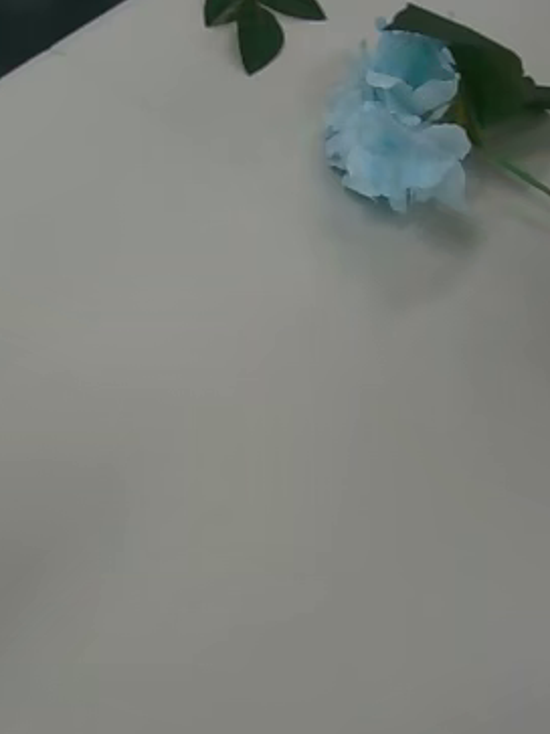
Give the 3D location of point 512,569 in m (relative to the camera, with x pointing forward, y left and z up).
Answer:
(0.406, -0.118, -0.102)

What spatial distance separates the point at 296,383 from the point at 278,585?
117mm

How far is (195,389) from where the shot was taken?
0.431 metres

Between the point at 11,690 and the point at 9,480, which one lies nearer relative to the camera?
the point at 11,690

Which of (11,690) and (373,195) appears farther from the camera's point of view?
(373,195)

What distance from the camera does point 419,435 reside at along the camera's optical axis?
0.440m

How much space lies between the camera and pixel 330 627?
373 mm

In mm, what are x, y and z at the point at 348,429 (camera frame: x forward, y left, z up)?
(434, -39, -34)

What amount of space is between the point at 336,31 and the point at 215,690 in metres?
0.497

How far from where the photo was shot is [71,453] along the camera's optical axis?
0.397 metres

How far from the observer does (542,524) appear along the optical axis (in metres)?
0.423

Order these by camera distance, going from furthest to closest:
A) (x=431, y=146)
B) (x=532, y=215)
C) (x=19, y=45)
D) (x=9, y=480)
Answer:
(x=19, y=45)
(x=532, y=215)
(x=431, y=146)
(x=9, y=480)

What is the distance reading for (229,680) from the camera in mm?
351

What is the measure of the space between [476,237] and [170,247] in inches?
7.78

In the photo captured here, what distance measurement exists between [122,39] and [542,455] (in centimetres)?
41.2

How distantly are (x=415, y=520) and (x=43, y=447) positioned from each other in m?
0.194

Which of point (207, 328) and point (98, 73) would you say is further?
point (98, 73)

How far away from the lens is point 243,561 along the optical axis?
0.383m

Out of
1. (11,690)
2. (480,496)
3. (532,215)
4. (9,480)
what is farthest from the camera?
(532,215)

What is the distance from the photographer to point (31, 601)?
353 mm

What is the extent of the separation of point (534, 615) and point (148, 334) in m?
0.247

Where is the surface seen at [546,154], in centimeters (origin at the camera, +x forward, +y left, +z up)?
(58.7, -19.0, 14.9)

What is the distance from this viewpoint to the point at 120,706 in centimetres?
33.6
